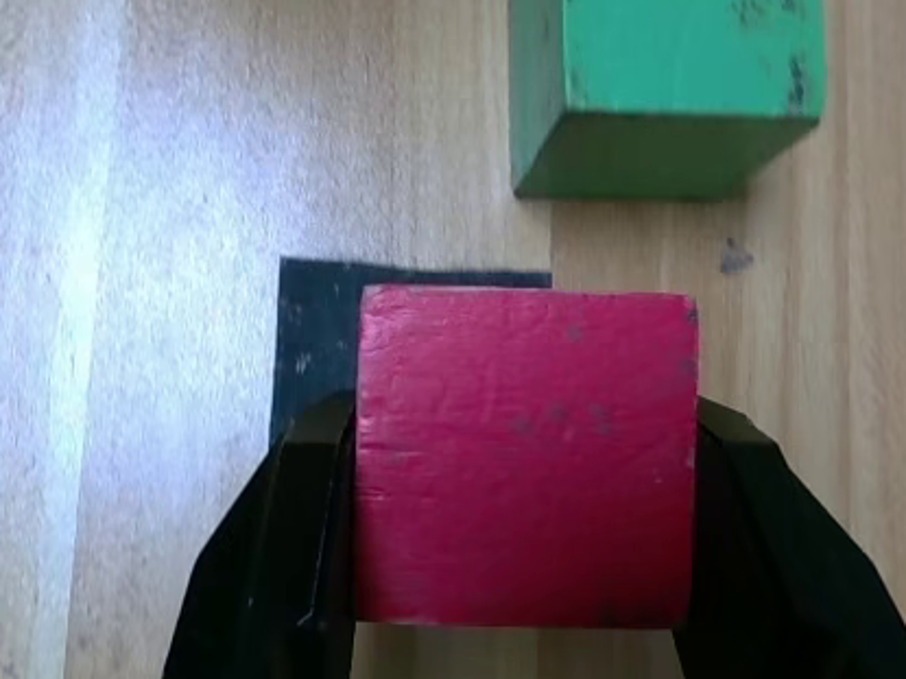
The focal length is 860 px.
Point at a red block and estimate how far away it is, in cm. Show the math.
Location: (525, 457)
Opposite edges: (358, 453), (692, 463)
Apparent size = sqrt((692 - 358)^2 + (463 - 453)^2) = 334 px
True size: about 4.0 cm
Distance = focal length * true size / apparent size = 860 * 4.0 / 334 = 10.3 cm
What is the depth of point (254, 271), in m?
0.15
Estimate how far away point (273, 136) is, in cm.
15.7
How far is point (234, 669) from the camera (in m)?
0.08
